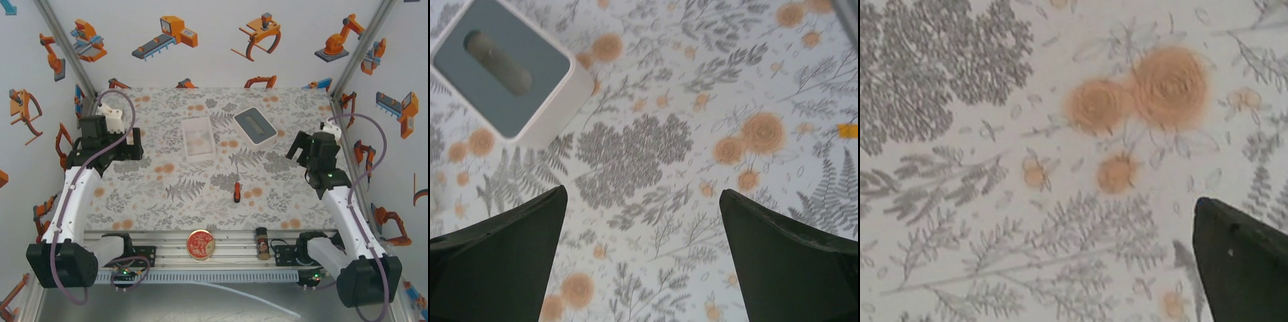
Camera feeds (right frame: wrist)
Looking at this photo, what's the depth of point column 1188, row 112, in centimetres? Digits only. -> 34.7
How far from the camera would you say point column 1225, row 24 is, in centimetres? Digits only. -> 34.6
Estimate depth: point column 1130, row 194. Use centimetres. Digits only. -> 34.4
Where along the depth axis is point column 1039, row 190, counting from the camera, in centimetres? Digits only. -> 33.5
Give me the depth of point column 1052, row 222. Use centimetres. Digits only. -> 33.8
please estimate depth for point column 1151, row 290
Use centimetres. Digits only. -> 35.1
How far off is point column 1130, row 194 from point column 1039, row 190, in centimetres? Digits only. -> 5.1
